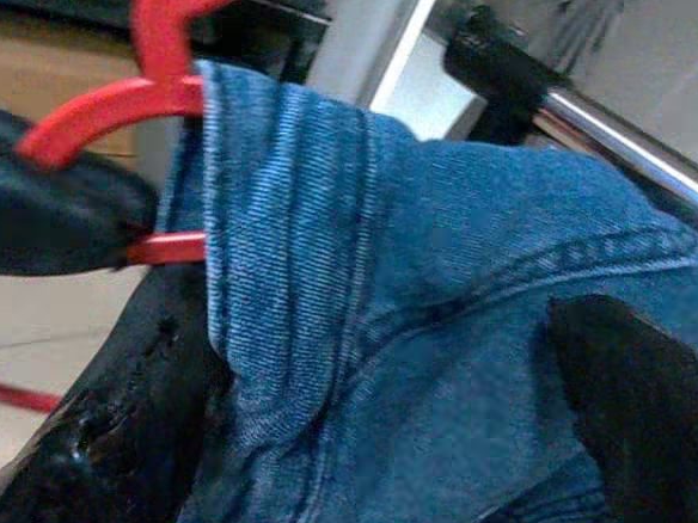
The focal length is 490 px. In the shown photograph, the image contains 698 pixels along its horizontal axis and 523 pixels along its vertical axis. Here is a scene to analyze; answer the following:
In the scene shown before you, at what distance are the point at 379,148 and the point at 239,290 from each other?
35 mm

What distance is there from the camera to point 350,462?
0.319 ft

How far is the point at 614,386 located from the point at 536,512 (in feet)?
0.259

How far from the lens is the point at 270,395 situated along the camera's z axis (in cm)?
8.1

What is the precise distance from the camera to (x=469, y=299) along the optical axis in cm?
9.8

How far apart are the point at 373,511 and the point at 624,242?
8.0 cm

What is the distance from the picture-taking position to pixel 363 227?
3.36 inches

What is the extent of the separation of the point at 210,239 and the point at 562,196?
0.074 meters

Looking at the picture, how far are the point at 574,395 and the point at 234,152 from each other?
7.3cm

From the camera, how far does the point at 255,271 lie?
74 millimetres

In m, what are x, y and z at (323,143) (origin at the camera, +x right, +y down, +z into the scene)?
(-0.004, -0.020, 0.080)

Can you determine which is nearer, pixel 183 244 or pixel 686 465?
pixel 686 465

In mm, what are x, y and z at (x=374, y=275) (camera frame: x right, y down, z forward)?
(5, 3, 89)

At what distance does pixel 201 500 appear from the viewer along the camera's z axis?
0.088m

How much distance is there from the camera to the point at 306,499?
96mm

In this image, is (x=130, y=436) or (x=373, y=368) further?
(x=373, y=368)

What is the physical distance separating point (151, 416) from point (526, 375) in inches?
2.88

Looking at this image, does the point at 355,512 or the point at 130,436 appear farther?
the point at 355,512

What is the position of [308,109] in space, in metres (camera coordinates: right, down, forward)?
(-0.007, -0.025, 0.079)

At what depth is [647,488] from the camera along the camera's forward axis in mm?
65

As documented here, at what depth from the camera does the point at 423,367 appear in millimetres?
99
